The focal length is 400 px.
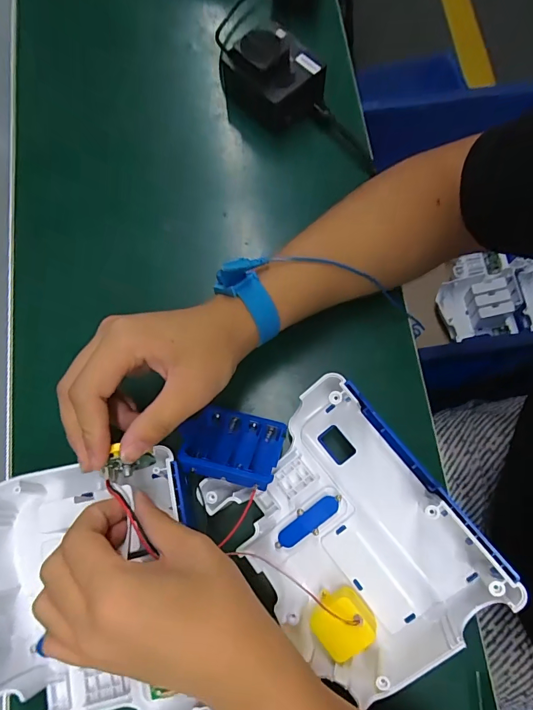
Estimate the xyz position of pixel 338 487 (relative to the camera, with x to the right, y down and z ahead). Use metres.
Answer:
(0.055, 0.104, 0.290)

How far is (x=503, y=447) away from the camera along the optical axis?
18.13 inches

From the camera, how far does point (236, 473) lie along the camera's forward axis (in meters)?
0.272

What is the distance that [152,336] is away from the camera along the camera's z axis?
0.825ft

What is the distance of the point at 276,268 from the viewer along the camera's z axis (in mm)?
309

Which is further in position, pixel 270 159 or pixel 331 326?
pixel 270 159

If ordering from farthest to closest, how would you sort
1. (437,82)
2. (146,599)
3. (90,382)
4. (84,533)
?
(437,82) → (90,382) → (84,533) → (146,599)

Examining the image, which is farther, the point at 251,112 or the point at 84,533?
the point at 251,112

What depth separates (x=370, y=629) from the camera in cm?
24.1

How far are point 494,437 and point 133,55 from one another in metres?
0.588

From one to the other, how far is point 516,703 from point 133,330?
1.856 ft

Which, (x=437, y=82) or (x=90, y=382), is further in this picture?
(x=437, y=82)

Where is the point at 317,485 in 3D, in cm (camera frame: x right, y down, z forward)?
(3.8, 10.2, 29.0)

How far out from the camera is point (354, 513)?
28.3cm

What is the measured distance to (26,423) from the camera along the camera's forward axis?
340 mm

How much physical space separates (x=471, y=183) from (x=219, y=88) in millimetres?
283

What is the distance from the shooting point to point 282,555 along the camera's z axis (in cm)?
28.0

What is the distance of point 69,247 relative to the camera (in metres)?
0.411

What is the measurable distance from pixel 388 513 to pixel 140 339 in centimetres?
21.1

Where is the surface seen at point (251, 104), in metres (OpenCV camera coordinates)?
(-0.014, -0.231, 0.433)

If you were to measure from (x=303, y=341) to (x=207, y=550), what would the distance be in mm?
196

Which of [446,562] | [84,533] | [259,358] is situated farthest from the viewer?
[259,358]

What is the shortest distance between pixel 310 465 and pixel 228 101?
0.378 metres
